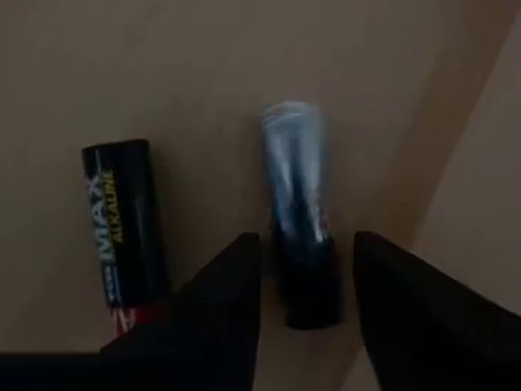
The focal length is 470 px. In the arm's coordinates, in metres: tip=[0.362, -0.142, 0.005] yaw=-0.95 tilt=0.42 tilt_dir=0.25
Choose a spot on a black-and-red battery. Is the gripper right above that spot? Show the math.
Black-and-red battery: pixel (120, 233)
Going straight down, the gripper lands at: (307, 252)
Error right in the picture ≈ -0.042 m
Error up in the picture ≈ 0.007 m
Picture right, in the arm's axes = (cos(yaw), sin(yaw)) = (cos(-0.95), sin(-0.95)) = (0.582, -0.813)
Picture up, in the arm's axes = (-sin(yaw), cos(yaw)) = (0.813, 0.582)
Move = error right × picture right + error up × picture up = -0.042 × (0.582, -0.813) + 0.007 × (0.813, 0.582) = (-0.019, 0.038) m
Target = tip + move = (0.362, -0.142) + (-0.019, 0.038) = (0.343, -0.104) m
Length of the move = √((-0.019)² + 0.038²) = 0.042 m
Lined up (within 0.02 m)? 0.042 ≥ 0.02, so no
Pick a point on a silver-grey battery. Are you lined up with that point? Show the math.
Silver-grey battery: pixel (296, 202)
Going straight down, the gripper lands at: (307, 252)
Error right in the picture ≈ -0.004 m
Error up in the picture ≈ 0.013 m
Picture right, in the arm's axes = (cos(yaw), sin(yaw)) = (cos(-0.95), sin(-0.95)) = (0.582, -0.813)
Picture up, in the arm's axes = (-sin(yaw), cos(yaw)) = (0.813, 0.582)
Move = error right × picture right + error up × picture up = -0.004 × (0.582, -0.813) + 0.013 × (0.813, 0.582) = (0.008, 0.011) m
Target = tip + move = (0.362, -0.142) + (0.008, 0.011) = (0.370, -0.131) m
Length of the move = √(0.008² + 0.011²) = 0.014 m
Lined up (within 0.02 m)? 0.014 < 0.02, so yes
